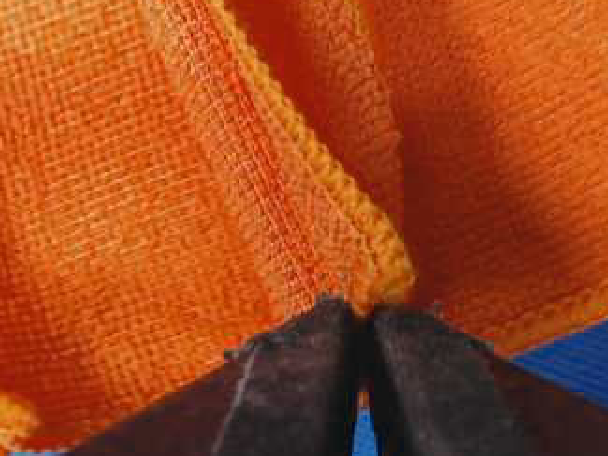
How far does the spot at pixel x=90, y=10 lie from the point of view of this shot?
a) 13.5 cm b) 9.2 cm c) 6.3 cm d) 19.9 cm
d)
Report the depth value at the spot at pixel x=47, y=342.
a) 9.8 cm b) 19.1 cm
b)
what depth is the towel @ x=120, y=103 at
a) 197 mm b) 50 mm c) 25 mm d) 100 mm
a)
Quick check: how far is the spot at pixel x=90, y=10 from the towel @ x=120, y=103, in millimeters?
16 mm
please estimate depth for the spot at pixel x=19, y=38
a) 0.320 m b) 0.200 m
b)
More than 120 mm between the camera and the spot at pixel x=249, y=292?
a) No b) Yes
b)
